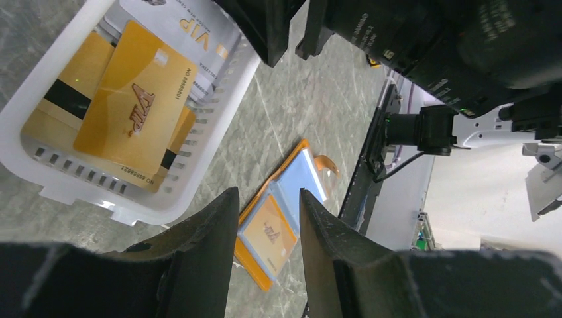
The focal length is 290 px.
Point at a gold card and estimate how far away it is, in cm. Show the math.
Pixel: (135, 108)
Edge pixels: (114, 161), (163, 42)
Apparent span = sqrt((163 - 114)^2 + (161 - 42)^2) = 129 px
Actual span: about 8.5 cm
Distance from the camera = focal length * actual span / apparent span = 290 * 8.5 / 129 = 19.1 cm
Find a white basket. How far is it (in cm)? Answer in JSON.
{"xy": [71, 180], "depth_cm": 14.4}
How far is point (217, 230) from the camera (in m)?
0.095
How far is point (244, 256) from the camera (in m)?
0.294
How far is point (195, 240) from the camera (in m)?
0.080
